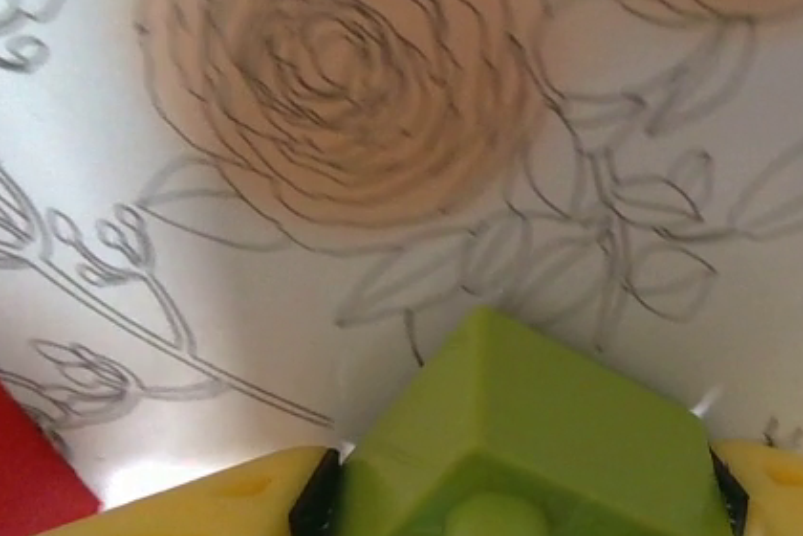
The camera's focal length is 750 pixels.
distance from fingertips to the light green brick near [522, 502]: 2.3 cm
